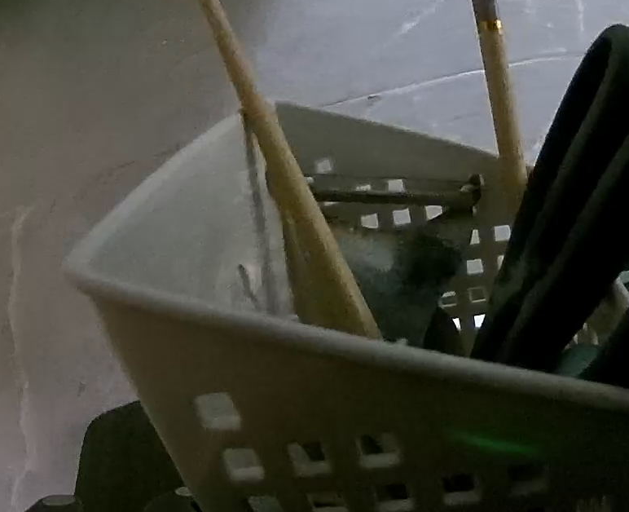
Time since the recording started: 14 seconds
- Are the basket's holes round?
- No, they are square.
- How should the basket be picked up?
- Grip it firmly by the rim and keep it upright so the sticks inside don't tip out.
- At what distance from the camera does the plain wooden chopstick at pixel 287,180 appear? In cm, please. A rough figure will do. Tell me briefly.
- Roughly 15 centimeters.
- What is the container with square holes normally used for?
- It is used for holding and carrying loose items.
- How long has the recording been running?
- 14 seconds
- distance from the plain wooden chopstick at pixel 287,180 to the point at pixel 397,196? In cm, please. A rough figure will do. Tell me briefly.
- roughly 3 centimeters
